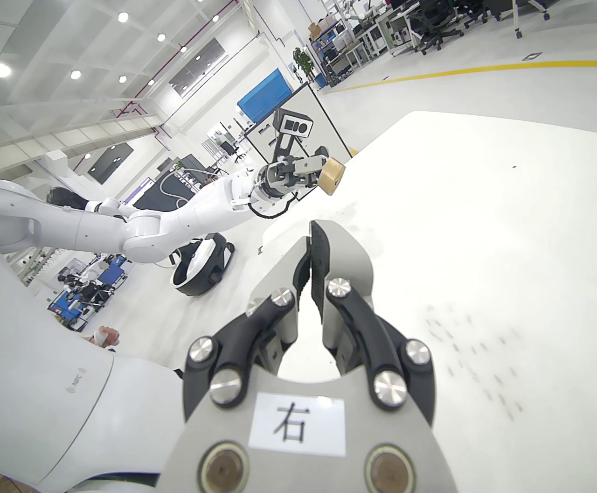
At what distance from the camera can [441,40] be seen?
3531 mm

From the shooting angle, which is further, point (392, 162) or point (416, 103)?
point (416, 103)

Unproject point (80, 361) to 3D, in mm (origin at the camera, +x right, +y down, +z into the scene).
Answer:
(-358, 202, 311)

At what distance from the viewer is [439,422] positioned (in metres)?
0.188

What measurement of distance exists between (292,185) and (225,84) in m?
7.034

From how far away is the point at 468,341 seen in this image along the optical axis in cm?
21.4

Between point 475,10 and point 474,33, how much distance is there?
0.636 metres

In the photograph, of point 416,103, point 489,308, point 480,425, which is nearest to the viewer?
point 480,425

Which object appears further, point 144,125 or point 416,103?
point 144,125

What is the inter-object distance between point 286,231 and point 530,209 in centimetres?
50.3

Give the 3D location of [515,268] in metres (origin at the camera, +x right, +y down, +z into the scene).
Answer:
(0.222, 0.037, 0.230)

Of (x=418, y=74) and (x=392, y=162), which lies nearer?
(x=392, y=162)

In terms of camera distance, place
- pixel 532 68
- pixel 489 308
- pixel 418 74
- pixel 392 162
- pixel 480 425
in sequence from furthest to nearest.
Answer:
pixel 418 74, pixel 532 68, pixel 392 162, pixel 489 308, pixel 480 425

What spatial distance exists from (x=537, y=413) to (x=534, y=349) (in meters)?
0.051

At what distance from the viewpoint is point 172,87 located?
568.4 cm

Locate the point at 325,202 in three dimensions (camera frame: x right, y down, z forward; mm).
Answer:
(54, -86, 610)

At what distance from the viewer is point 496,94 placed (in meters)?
1.710

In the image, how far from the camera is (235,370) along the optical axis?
0.061 meters

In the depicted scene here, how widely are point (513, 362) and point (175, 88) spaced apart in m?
7.770

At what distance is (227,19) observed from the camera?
5422mm

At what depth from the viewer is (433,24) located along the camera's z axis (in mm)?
3460

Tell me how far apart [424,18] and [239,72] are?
448.6 centimetres

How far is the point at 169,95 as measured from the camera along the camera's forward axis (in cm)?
573.5
